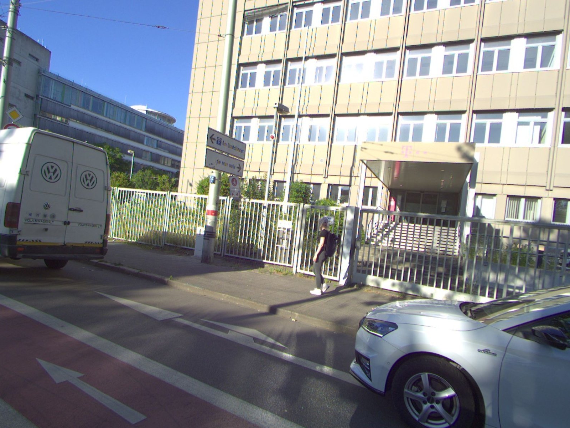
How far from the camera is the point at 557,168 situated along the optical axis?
873 inches

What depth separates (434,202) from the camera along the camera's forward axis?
2511 centimetres

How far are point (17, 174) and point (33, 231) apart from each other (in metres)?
0.90

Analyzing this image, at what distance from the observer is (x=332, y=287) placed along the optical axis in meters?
7.77

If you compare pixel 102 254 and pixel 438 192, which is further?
pixel 438 192

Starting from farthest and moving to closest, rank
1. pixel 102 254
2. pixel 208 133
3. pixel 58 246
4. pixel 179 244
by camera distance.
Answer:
pixel 179 244
pixel 208 133
pixel 102 254
pixel 58 246

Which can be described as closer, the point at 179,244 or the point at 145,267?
the point at 145,267

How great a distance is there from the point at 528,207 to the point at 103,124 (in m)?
70.7

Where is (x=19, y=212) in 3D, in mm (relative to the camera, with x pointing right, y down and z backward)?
(-4248, -20, -5419)

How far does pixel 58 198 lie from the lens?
19.6 ft

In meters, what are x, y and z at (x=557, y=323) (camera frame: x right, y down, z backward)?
(2.01, 0.78, -2.69)

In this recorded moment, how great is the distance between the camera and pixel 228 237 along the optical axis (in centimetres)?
1142

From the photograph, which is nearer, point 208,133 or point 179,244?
point 208,133

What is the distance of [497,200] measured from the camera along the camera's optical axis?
23252 mm

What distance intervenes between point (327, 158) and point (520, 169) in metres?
12.5

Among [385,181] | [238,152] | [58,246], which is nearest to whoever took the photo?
[58,246]

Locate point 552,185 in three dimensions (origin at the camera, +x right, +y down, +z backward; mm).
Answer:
(16028, -1621, -22068)

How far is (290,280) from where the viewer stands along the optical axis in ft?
30.5

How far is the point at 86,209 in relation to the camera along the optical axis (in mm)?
6447

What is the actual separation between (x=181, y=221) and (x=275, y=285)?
7.11 metres

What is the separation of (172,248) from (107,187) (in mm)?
5399

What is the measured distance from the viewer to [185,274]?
8385 mm

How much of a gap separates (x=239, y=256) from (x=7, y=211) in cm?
654
